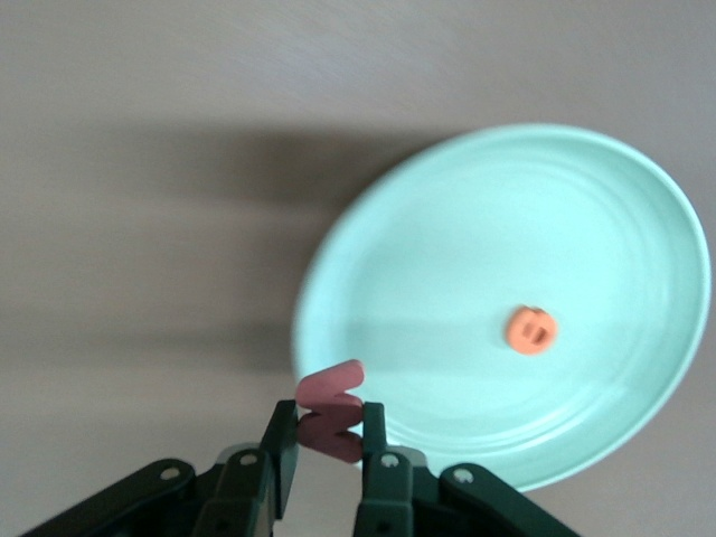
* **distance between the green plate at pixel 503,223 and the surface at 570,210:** 0.032 m
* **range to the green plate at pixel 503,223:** 0.203 m
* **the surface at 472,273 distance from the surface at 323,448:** 0.110 m
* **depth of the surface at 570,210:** 0.202 m
